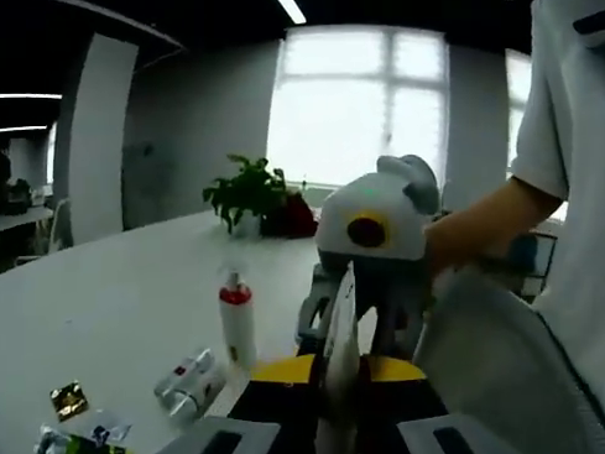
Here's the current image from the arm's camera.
(1) Depth comparison between the potted plant at (251, 193) and the white table at (113, 298): which is farther? Answer in JSON.
Solution: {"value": "potted plant"}
(2) Pixel (493, 155) or pixel (202, 220), which one's closer? Answer in JSON.
Solution: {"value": "pixel (202, 220)"}
(3) In terms of distance from the camera, does pixel (142, 146) exceed pixel (163, 353)? Answer in JSON.
Solution: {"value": true}
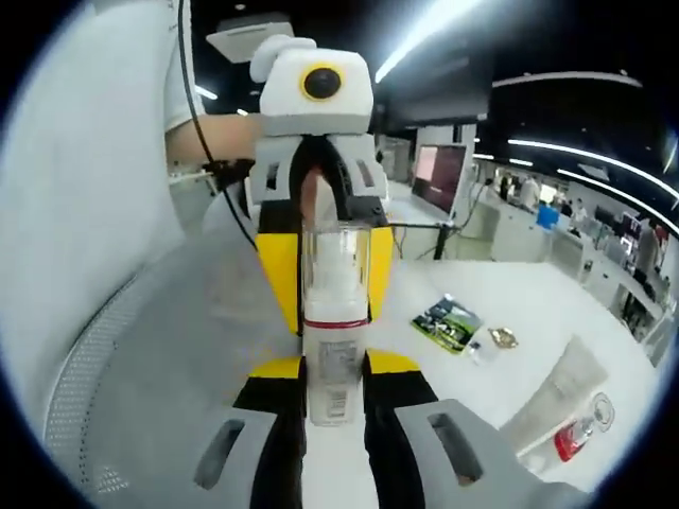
(4) Depth comparison between pixel (500, 227) and pixel (282, 343): which is farther? Answer in JSON.
Solution: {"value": "pixel (500, 227)"}
(5) Pixel (299, 143) or pixel (489, 360), which one's closer? Answer in JSON.
Solution: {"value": "pixel (299, 143)"}
(6) In terms of distance from the camera, does pixel (501, 374) exceed pixel (363, 315)? Answer in JSON.
Solution: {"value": true}
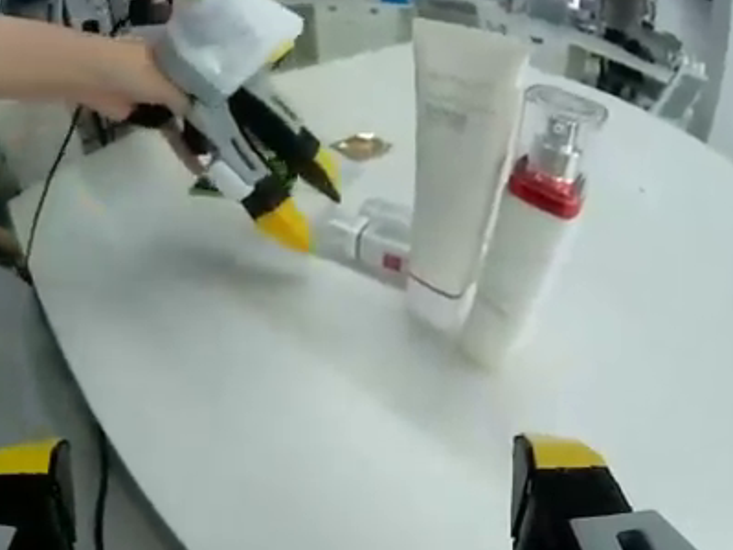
(7) Depth comparison between the upright white pump bottle at (518, 252) and pixel (6, 343): which is farther? Answer in JSON.
Solution: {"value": "pixel (6, 343)"}
(8) Pixel (197, 269) or pixel (353, 337), which one's closer? Answer in JSON.
Solution: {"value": "pixel (353, 337)"}
(9) In terms of distance from the camera, does pixel (377, 473) exceed pixel (473, 65)? Answer in JSON.
Solution: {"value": true}
